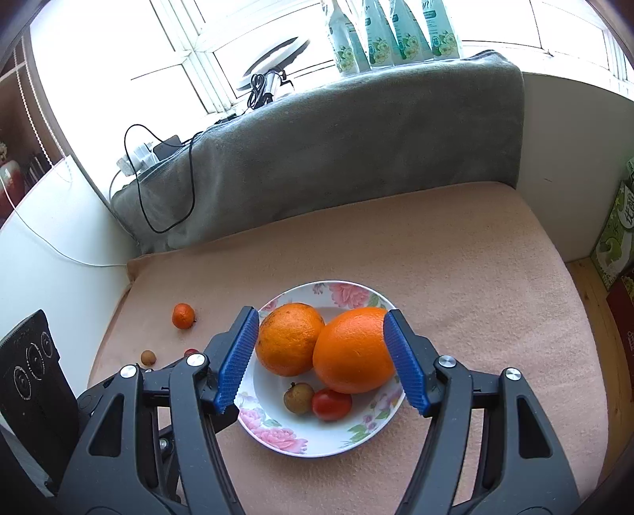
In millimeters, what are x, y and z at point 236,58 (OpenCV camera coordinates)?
(-376, -873, 814)

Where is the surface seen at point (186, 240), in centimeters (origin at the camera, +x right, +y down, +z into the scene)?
(-27.0, -2.0, 44.9)

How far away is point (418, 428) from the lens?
146 millimetres

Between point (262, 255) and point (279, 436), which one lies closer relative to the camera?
point (279, 436)

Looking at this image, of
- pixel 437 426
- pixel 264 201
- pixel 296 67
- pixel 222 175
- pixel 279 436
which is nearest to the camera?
pixel 437 426

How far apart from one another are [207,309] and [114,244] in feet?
1.29

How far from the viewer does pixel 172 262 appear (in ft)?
1.59

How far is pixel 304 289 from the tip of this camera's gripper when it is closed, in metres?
0.14

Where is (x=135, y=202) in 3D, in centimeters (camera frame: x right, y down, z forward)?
(-40.1, -10.5, 41.7)

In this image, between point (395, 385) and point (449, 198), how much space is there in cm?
25.7

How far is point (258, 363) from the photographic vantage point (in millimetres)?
232

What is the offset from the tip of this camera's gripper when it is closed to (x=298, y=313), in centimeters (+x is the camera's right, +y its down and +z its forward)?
(-1.9, 1.8, 7.4)

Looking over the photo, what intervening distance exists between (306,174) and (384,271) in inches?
6.60

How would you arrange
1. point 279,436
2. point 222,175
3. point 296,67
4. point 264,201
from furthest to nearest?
1. point 296,67
2. point 264,201
3. point 222,175
4. point 279,436

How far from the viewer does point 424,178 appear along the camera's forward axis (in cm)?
31.3

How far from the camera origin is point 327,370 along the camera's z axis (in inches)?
6.45

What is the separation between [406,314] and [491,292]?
0.310 ft

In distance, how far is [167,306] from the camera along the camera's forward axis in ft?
1.26

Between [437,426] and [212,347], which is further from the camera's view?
[212,347]

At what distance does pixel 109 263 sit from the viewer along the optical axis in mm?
448

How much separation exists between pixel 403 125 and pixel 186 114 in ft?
3.12

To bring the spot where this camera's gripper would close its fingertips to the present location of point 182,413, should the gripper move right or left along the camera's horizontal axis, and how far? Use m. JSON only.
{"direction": "left", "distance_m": 0.038}

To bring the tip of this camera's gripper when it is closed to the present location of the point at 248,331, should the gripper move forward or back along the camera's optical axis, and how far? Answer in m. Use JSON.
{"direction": "back", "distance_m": 0.028}

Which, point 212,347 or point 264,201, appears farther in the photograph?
point 264,201

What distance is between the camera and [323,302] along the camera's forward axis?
0.843 feet

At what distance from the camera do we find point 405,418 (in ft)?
0.51

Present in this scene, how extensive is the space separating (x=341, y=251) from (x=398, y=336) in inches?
9.02
